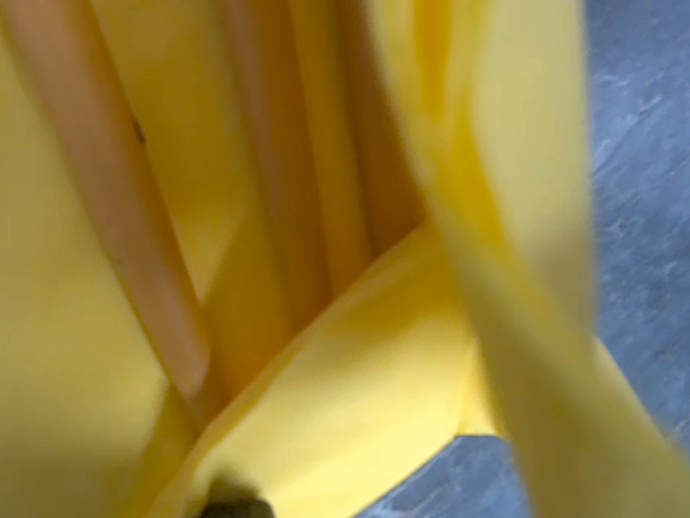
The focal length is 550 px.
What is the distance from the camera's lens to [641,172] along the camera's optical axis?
0.15 meters

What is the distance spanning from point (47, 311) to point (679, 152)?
0.508 ft

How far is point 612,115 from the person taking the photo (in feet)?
0.44

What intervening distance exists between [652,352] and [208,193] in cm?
16.3

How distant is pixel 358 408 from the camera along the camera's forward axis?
99mm

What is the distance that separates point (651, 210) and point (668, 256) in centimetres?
2.2

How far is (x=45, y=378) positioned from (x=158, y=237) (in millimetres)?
23

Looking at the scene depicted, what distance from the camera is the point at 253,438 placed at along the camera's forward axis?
0.09 meters

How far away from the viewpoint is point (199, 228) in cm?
7.4

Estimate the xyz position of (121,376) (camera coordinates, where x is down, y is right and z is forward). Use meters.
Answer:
(0.016, -0.032, 0.074)

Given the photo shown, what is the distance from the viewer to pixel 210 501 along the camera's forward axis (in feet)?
0.29

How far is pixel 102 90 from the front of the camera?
0.06 meters

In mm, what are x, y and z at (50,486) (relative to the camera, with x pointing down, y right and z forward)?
(30, -42, 73)

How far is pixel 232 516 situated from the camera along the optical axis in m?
0.09

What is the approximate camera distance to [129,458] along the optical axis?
8.0cm

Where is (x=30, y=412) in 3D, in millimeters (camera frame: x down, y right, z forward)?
(19, -42, 67)
